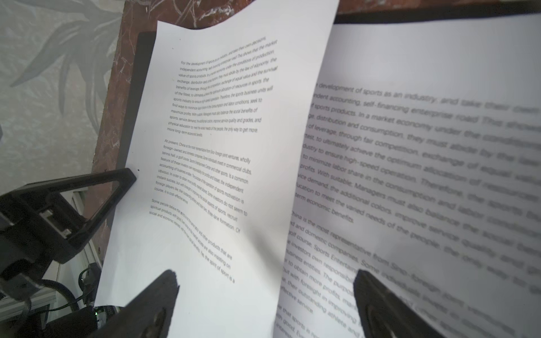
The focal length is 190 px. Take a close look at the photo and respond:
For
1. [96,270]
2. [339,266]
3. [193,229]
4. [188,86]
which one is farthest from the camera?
[96,270]

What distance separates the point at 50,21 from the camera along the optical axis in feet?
1.135

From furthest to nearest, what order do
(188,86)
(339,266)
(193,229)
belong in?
1. (188,86)
2. (193,229)
3. (339,266)

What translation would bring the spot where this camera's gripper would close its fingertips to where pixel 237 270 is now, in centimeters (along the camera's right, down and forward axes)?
(-1.9, 2.2, 5.2)

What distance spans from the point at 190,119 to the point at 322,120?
0.140 metres

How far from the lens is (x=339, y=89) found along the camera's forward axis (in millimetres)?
119

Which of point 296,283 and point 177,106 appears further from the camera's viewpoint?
point 177,106

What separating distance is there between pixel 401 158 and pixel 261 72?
0.105 meters

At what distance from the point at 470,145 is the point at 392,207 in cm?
4.2

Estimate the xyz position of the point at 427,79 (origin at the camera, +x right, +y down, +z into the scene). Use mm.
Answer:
(83, -43, 96)

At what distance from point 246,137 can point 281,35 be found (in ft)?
0.230

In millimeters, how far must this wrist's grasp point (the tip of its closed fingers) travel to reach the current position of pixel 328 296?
54

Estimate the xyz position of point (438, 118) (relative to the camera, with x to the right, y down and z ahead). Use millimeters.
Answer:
(86, -24, 93)

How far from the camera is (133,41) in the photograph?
0.314 metres

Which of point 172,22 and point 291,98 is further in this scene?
point 172,22

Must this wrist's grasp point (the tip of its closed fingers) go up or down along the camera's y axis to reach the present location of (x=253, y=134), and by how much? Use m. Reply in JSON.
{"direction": "up", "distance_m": 0.075}

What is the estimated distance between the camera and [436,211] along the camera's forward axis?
0.303 ft

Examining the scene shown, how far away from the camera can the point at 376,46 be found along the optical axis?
0.109 metres

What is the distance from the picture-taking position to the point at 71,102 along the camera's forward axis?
0.410 meters

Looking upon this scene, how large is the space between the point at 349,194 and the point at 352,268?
0.040 metres

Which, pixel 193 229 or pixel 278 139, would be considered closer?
pixel 278 139

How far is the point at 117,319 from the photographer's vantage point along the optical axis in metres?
0.064

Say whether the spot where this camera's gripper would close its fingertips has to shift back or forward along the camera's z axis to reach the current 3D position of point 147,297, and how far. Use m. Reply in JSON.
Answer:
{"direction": "back", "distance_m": 0.020}

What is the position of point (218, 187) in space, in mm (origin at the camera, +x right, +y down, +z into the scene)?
(-38, 14, 161)

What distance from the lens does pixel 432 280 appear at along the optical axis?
0.092 meters

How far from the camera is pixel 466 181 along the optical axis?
87 millimetres

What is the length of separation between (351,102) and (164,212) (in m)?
0.206
